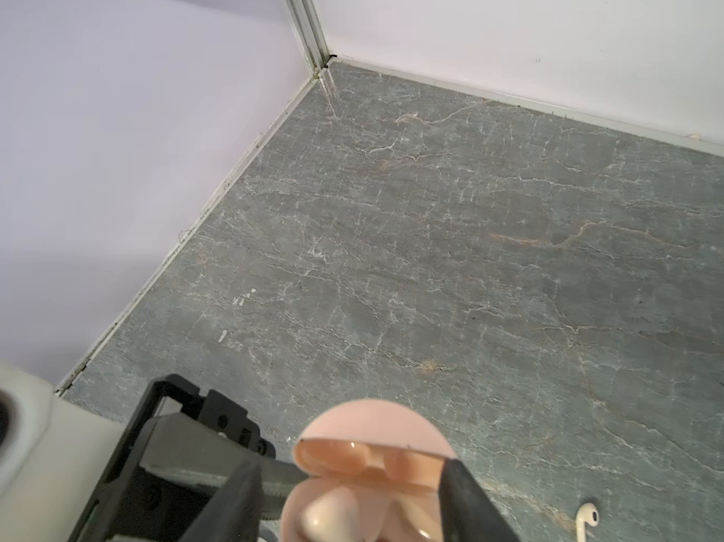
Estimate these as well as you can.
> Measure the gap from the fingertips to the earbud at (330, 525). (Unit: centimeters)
1.0 centimeters
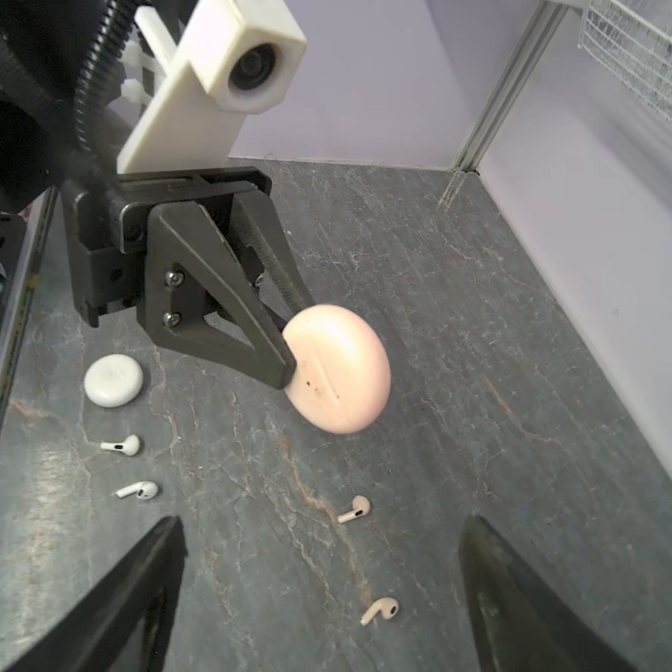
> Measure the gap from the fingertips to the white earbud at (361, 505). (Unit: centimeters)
28.2 centimeters
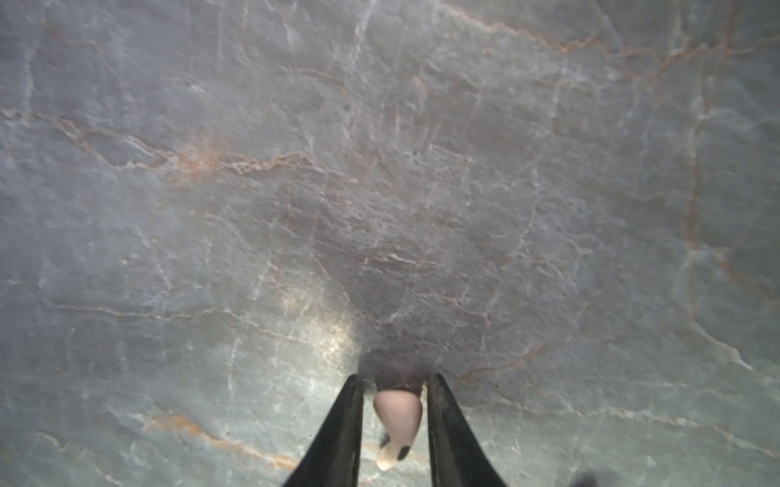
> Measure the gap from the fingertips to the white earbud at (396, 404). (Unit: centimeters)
0.4 centimeters
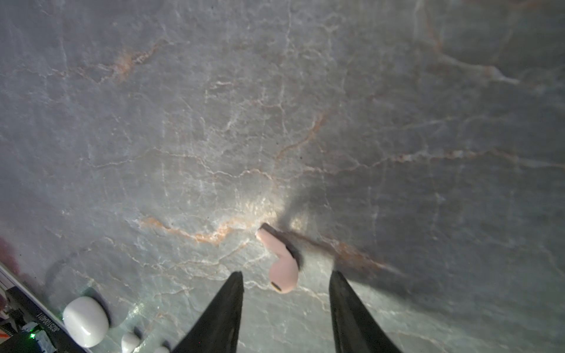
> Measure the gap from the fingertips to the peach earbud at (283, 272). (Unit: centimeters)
0.9 centimeters
